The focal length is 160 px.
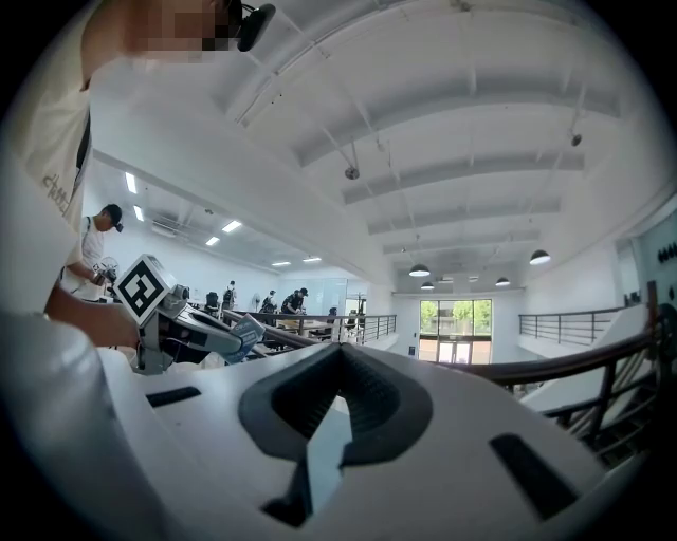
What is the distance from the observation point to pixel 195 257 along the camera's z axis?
4.778 m

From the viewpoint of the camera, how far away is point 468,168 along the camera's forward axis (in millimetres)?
2204

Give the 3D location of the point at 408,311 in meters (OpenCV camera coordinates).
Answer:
(2.797, 1.765, 6.154)

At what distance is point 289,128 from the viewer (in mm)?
1923

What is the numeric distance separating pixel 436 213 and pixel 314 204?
10.206ft

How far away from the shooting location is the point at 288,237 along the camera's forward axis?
8.311ft

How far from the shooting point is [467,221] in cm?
341.7

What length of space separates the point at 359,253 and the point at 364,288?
1491mm

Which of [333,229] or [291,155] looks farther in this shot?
[333,229]

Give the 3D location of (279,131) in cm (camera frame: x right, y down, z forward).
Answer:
(-94.4, -213.1, 195.7)

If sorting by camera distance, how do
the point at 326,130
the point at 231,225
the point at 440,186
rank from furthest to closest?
1. the point at 231,225
2. the point at 440,186
3. the point at 326,130

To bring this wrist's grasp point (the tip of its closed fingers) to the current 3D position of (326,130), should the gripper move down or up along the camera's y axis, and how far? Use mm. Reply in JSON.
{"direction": "up", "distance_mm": 1603}

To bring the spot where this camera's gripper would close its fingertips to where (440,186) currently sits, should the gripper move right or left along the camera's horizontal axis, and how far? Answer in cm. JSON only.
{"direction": "right", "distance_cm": 211.7}

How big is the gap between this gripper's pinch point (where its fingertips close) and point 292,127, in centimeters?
293.2

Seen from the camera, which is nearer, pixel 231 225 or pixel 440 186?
pixel 440 186

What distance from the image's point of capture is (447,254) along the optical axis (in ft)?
16.911

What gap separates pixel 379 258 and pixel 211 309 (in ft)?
22.113

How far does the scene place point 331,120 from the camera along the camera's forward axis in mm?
1839

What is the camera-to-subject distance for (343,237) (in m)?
3.840

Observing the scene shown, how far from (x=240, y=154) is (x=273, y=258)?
485.0 cm

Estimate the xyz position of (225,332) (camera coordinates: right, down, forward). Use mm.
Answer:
(-168, 94, 197)

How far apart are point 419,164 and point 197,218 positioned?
649.3 cm

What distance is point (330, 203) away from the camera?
345.3 cm

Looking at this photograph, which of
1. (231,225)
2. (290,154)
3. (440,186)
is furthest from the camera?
(231,225)

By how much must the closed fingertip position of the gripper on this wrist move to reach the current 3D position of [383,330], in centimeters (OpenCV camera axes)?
(160.9, 226.7, 554.6)

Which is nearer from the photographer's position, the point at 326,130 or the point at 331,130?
the point at 326,130

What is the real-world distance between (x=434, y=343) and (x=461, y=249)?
12.896 feet
